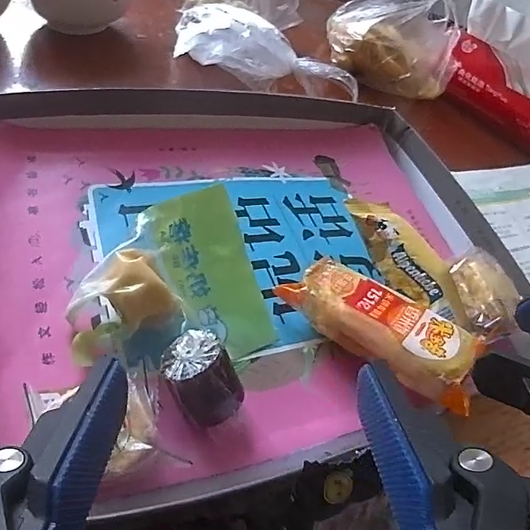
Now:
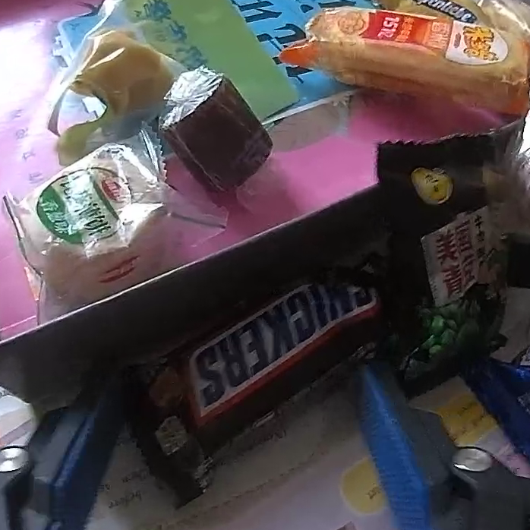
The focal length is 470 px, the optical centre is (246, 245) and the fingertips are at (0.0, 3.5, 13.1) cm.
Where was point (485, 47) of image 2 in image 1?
[440, 342]
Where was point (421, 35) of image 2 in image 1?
[392, 315]
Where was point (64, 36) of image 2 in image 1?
[92, 207]
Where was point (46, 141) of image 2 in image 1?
[62, 326]
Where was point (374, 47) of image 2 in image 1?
[351, 315]
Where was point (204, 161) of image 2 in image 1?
[190, 409]
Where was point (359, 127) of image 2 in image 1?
[320, 377]
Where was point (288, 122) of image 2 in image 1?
[262, 363]
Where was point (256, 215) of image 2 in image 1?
[218, 448]
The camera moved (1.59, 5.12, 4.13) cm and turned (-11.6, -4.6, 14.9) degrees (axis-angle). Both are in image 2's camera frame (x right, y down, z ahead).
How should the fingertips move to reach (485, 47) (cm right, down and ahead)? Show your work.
Match in image 1: (440, 342)
Lens distortion: too large to triangulate
Depth by eye ≈ 14.7 cm
Right of the camera ≈ 8.9 cm
Down from the camera ≈ -7.4 cm
From the fingertips = (right, down, depth) - fingertips = (8.9, -7.4, 14.7) - (0.0, 3.5, 13.1) = (8.9, -10.9, 1.6) cm
Between the fingers? no
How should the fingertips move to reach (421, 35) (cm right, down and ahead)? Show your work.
Match in image 1: (392, 315)
Lens distortion: too large to triangulate
Depth by eye ≈ 15.7 cm
Right of the camera ≈ 6.7 cm
Down from the camera ≈ -8.0 cm
From the fingertips = (right, down, depth) - fingertips = (6.7, -8.0, 15.7) - (0.0, 3.5, 13.1) = (6.7, -11.5, 2.6) cm
Between the fingers? no
